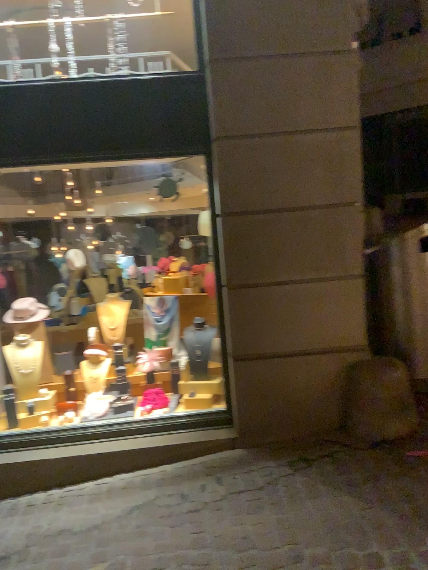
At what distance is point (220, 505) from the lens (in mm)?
2566

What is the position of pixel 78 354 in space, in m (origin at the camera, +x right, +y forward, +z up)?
(-1.14, 4.02, -0.64)

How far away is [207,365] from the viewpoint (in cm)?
374

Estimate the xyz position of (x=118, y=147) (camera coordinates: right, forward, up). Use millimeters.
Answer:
(-619, 3098, 861)

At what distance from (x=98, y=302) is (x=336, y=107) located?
2.44 meters

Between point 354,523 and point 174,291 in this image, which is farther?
point 174,291

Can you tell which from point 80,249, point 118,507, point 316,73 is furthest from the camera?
point 80,249

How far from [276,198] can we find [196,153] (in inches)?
24.5

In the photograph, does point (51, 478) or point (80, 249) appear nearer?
point (51, 478)

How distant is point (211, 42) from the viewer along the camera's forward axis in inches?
115

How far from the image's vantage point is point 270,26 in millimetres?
2916

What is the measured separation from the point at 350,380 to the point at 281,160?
4.97ft

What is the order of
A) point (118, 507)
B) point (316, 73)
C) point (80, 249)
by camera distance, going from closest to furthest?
point (118, 507) → point (316, 73) → point (80, 249)

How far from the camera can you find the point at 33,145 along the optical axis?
10.1 feet

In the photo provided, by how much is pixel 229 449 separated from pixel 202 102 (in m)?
2.30

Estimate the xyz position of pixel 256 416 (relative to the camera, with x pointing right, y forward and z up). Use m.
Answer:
(0.29, 3.17, -0.92)

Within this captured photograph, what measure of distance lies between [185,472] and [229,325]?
3.17 feet

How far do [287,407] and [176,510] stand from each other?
0.99 meters

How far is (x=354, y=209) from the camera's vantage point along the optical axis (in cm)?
307

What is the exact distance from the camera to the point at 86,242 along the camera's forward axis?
13.6 feet

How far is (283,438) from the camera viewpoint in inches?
125

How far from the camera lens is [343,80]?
297 centimetres

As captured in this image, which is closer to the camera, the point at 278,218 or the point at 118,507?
the point at 118,507
